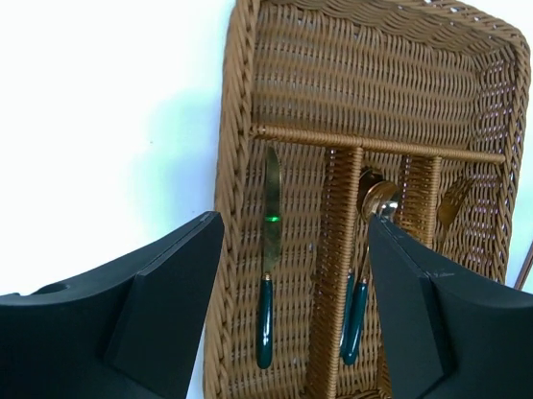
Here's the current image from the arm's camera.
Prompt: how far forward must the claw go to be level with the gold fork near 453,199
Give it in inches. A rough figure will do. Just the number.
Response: 6

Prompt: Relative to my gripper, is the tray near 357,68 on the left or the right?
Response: right

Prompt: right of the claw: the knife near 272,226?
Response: nope

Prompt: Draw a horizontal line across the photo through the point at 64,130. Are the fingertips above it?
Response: nope

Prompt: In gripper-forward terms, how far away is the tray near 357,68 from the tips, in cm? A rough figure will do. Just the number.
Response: 22

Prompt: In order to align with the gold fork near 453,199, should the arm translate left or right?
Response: right

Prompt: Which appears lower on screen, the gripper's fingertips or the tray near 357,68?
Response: the gripper's fingertips

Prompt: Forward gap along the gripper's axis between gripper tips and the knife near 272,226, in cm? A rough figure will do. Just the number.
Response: 9

